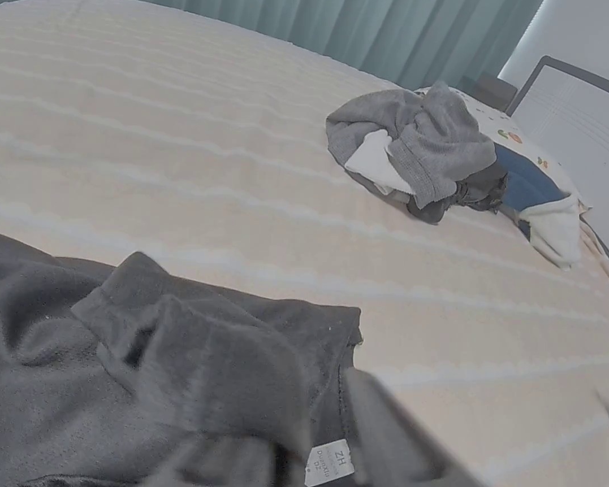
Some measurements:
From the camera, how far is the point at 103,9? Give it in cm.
Roughly 66.3 centimeters from the viewpoint.

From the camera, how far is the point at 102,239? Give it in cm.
Roughly 18.0 centimeters from the viewpoint.

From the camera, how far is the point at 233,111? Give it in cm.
Roughly 38.0 centimeters from the viewpoint.

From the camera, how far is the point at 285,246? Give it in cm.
Roughly 23.8 centimeters from the viewpoint.

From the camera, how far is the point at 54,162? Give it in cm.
Roughly 20.5 centimeters from the viewpoint.

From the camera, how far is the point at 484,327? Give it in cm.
Roughly 25.2 centimeters from the viewpoint.

